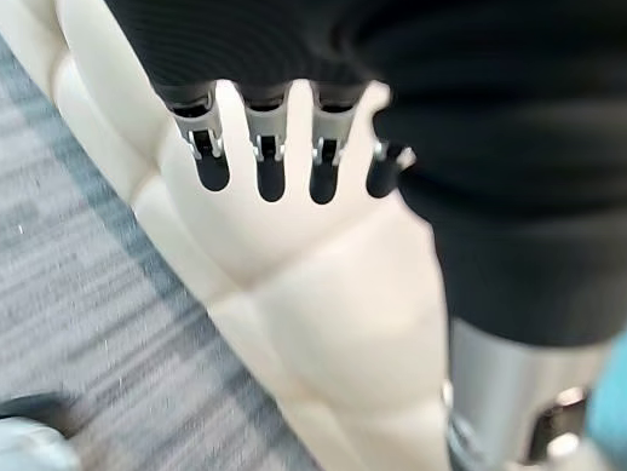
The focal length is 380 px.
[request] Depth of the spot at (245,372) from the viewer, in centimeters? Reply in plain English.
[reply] Seen from the camera, the spot at (245,372) lies at a depth of 62.2 centimeters.
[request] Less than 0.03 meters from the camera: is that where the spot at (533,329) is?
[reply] no
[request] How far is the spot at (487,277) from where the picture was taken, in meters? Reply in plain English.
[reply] The estimated depth of the spot at (487,277) from the camera is 0.071 meters.
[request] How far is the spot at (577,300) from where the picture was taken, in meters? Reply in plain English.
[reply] Looking through the camera, the spot at (577,300) is about 0.065 meters away.
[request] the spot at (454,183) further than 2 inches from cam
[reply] yes
